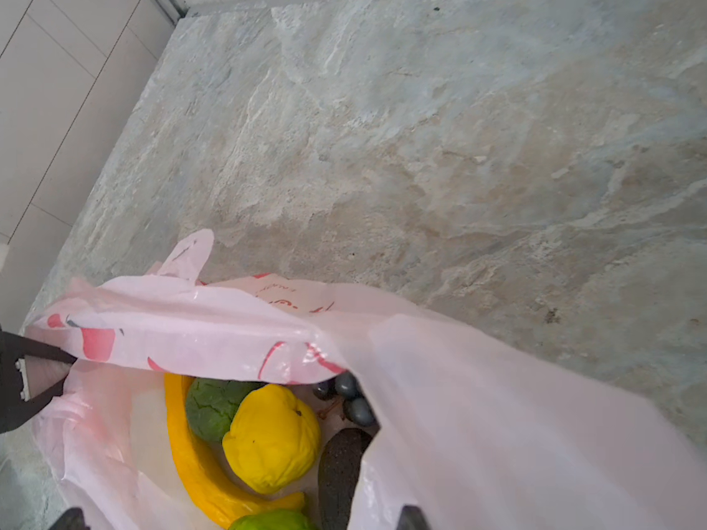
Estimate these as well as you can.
What depth does the camera see the yellow banana at (202,471) at?
293 mm
Is pixel (2,508) nearer than 200 mm to the camera or not?
no
How far does pixel (297,426) lie from the point of view of this shot?
280 mm
